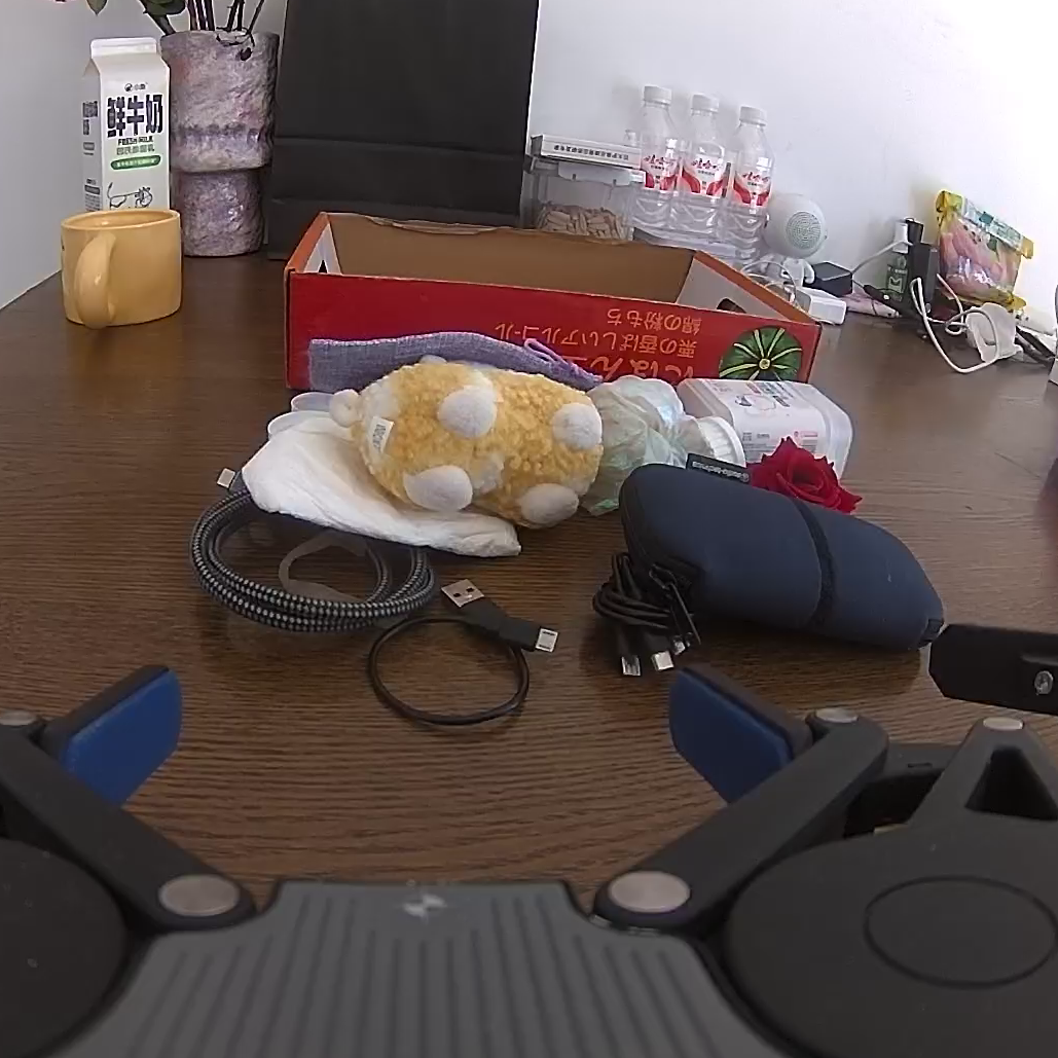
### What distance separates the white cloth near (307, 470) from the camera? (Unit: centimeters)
27.4 centimeters

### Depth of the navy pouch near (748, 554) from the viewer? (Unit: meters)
0.246 meters

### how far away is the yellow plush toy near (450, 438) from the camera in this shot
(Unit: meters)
0.273 meters

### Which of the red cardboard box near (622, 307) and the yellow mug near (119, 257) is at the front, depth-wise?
the red cardboard box

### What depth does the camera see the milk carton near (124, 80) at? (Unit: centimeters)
61.0 centimeters

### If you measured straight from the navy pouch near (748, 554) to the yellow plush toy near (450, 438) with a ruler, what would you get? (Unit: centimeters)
11.2 centimeters

